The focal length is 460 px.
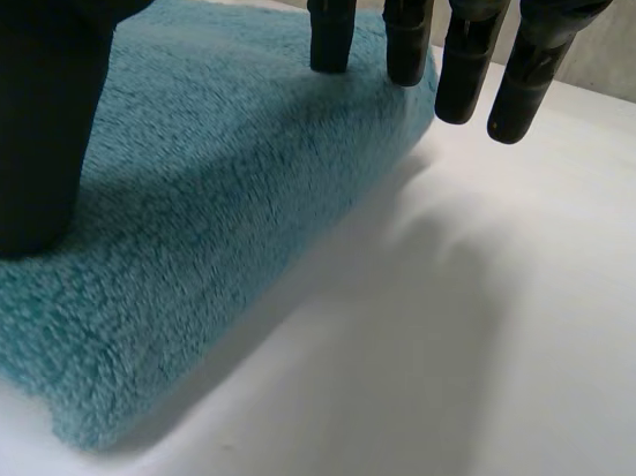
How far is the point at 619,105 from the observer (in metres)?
0.475

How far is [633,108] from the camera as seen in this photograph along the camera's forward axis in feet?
1.538

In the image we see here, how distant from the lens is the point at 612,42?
0.503 meters

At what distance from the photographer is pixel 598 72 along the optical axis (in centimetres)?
52.0

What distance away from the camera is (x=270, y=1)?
0.762m

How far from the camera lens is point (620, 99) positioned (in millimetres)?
498

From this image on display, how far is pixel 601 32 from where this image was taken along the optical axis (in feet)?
1.660

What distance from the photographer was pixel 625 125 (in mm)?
411
